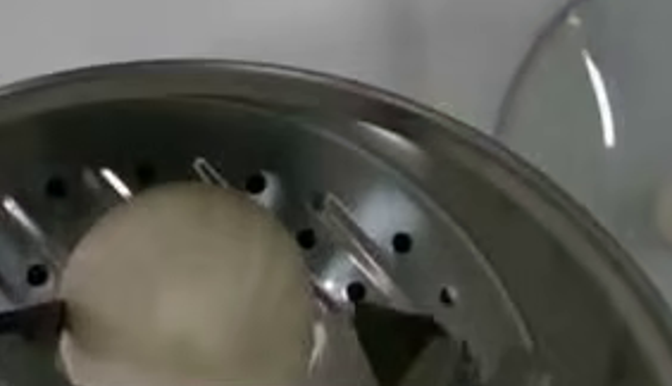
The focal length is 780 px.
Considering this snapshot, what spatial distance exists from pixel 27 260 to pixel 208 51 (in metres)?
0.181

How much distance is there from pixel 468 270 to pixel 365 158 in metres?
0.051

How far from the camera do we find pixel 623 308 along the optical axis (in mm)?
228

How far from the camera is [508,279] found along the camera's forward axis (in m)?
0.262

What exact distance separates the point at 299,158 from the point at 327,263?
3.9 centimetres

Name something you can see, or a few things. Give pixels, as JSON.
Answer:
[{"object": "baozi", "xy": [191, 289]}]

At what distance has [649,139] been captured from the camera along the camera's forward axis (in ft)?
1.559

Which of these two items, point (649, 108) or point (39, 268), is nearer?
point (39, 268)

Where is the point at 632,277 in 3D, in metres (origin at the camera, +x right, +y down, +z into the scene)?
(0.072, 0.020, 0.216)

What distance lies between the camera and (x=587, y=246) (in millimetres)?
217

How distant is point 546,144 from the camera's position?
453mm

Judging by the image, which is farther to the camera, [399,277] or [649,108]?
[649,108]

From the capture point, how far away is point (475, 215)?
247mm

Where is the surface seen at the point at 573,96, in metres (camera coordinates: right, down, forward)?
(0.126, -0.054, 0.456)

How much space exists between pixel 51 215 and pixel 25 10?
6.43 inches

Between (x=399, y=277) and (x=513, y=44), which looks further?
(x=513, y=44)

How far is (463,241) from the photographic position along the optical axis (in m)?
0.263

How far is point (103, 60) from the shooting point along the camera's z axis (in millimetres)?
367
